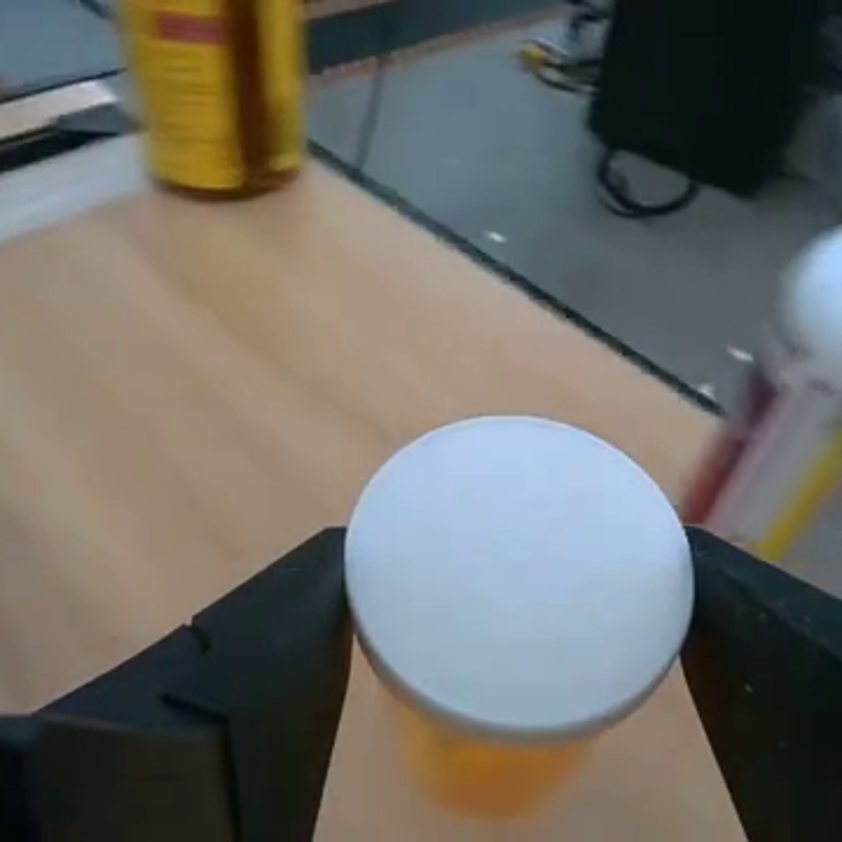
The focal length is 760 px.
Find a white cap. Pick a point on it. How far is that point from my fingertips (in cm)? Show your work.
Where the fingertips would meet: pixel (522, 553), depth ≈ 10.9 cm
White cap: pixel (518, 562), depth ≈ 9.4 cm
Ahead = object depth - fingertip depth = 9.4 - 10.9 = -1.5 cm
Right of the fingertips ≈ -0.2 cm
Down from the fingertips ≈ -0.1 cm
Distance = sqrt(ahead^2 + right^2 + down^2) = sqrt((-1.5)^2 + (-0.2)^2 + (-0.1)^2) = 1.5 cm
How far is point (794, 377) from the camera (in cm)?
16.5
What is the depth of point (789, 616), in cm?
7.6
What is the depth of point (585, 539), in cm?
9.6
